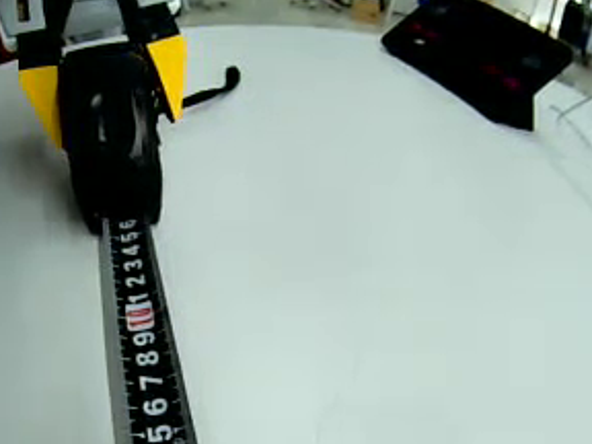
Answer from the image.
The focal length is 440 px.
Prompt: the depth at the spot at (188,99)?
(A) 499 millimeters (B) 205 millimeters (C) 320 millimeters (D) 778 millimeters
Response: (C) 320 millimeters

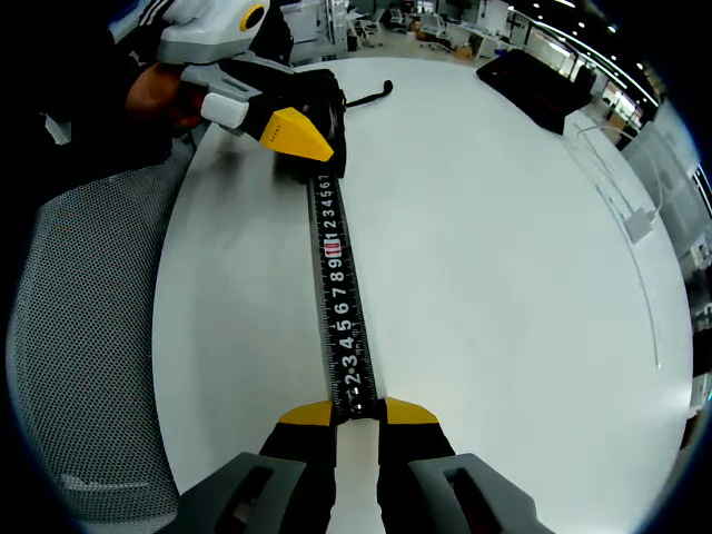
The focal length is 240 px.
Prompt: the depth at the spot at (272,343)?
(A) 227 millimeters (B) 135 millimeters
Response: (B) 135 millimeters

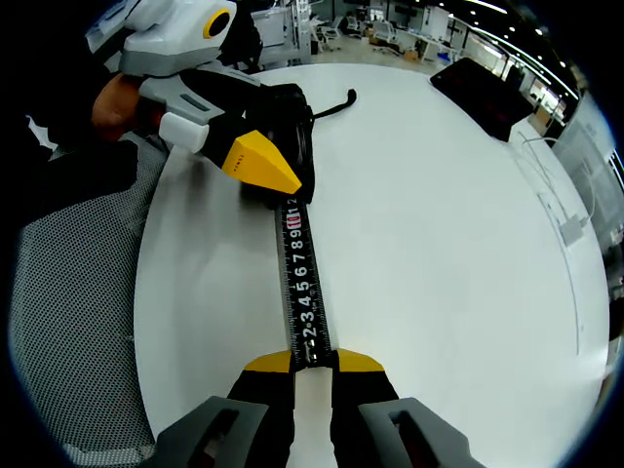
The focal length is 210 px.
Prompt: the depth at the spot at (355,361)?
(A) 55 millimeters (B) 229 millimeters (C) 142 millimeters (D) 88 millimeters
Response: (D) 88 millimeters

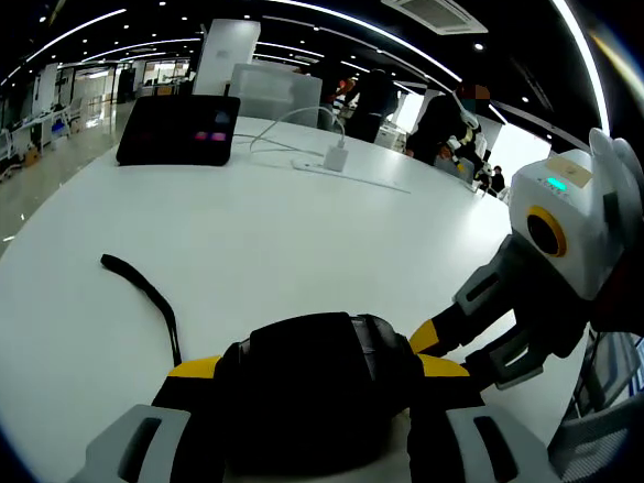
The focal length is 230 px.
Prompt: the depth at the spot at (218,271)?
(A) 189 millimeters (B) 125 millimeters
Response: (A) 189 millimeters

